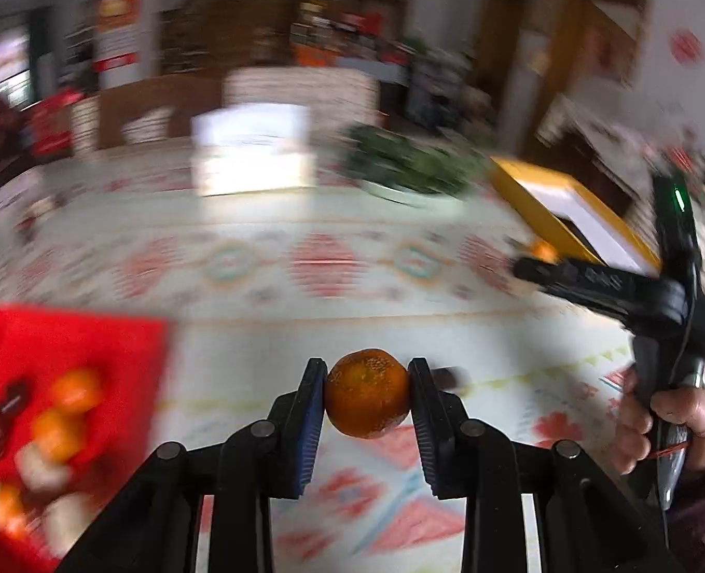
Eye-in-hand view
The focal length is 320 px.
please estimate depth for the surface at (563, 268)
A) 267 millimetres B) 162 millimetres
B)

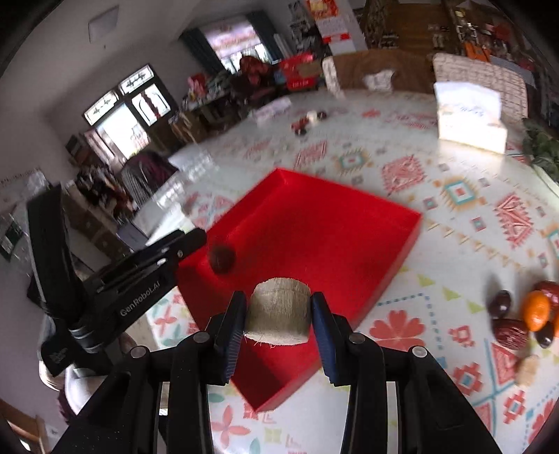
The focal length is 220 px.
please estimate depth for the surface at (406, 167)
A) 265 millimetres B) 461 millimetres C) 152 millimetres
A)

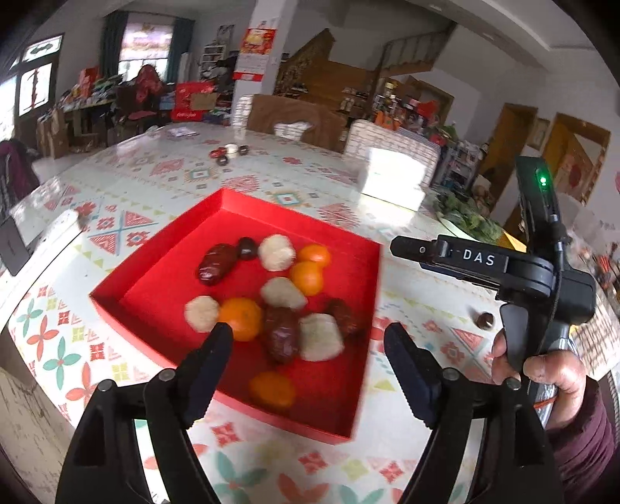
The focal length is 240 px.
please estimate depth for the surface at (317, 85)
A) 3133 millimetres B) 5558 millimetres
A)

